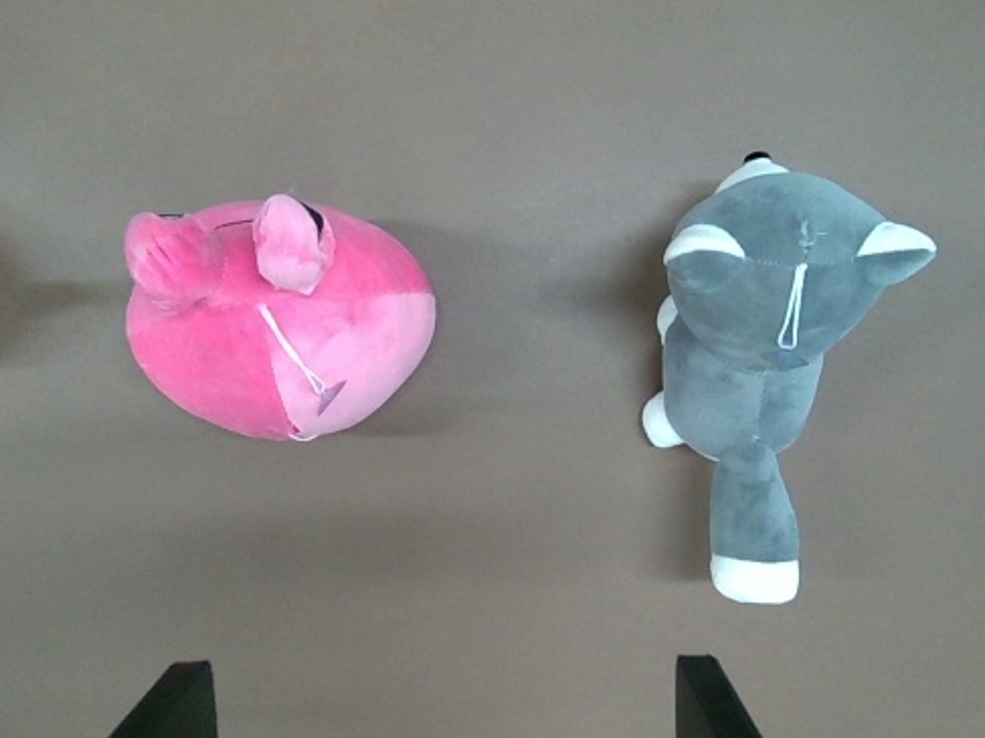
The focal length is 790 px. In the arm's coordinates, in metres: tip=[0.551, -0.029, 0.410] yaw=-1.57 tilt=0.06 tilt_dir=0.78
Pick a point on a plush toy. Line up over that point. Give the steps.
Plush toy: pixel (280, 314)
Spot straight below the gripper: (502, 428)
Gap right in the image ~ -0.113 m
Gap up in the image ~ 0.081 m
Image right, in the arm's axes = (cos(yaw), sin(yaw)) = (cos(-1.57), sin(-1.57)) = (0.001, -1.000)
Image up, in the arm's axes = (-sin(yaw), cos(yaw)) = (1.000, 0.001)
Move = gap right * image right + gap up * image up = -0.113 * (0.001, -1.000) + 0.081 * (1.000, 0.001) = (0.081, 0.113) m
Target = tip + move = (0.551, -0.029) + (0.081, 0.113) = (0.632, 0.084) m
Distance to move = sqrt(0.081**2 + 0.113**2) = 0.139 m
Lined up before moving (within 0.02 m)? 0.139 >= 0.02, so no
